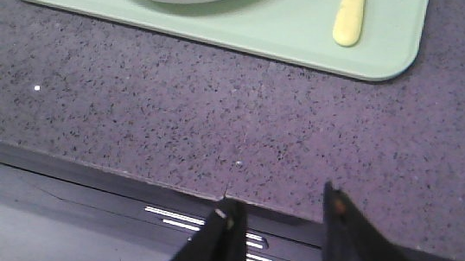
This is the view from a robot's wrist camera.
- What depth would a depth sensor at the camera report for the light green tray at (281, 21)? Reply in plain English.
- That's 363 mm.
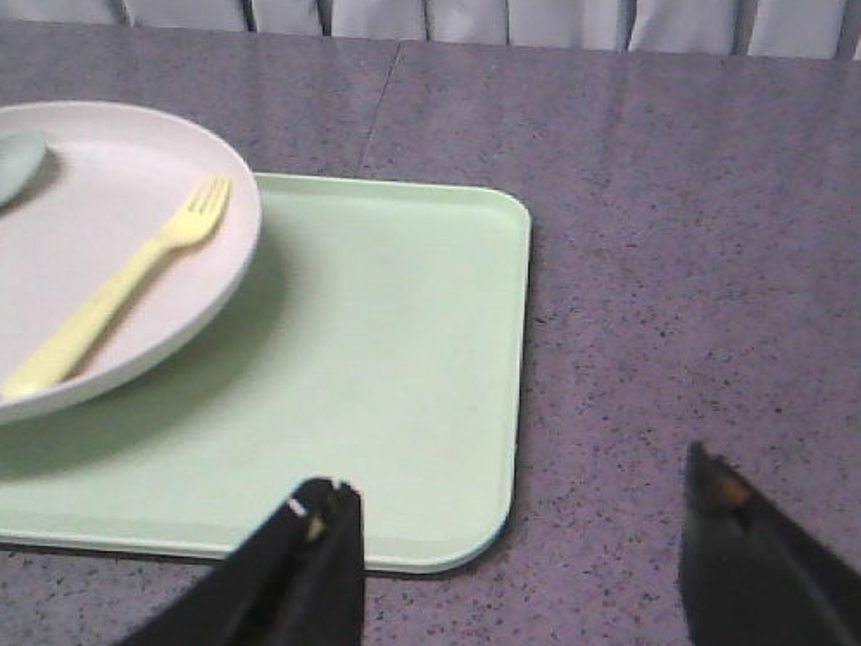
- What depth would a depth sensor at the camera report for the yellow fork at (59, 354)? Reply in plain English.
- That's 409 mm.
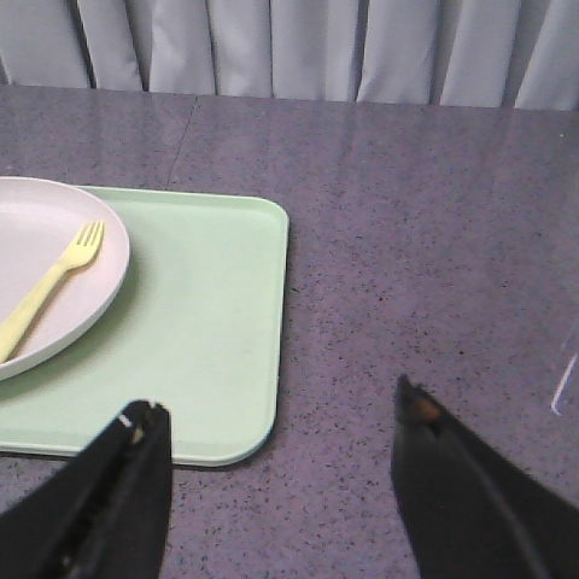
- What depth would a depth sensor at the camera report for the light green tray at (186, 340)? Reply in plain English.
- That's 400 mm.
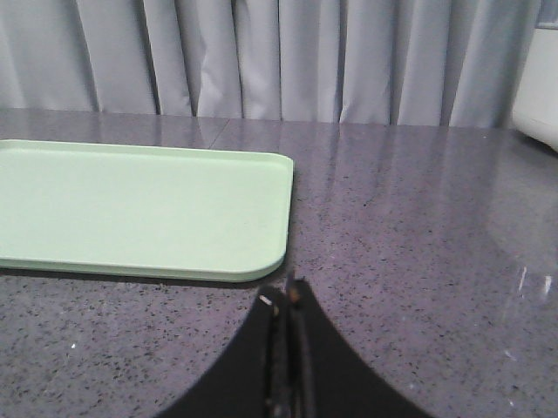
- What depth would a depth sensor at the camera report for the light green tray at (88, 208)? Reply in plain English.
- That's 387 mm.
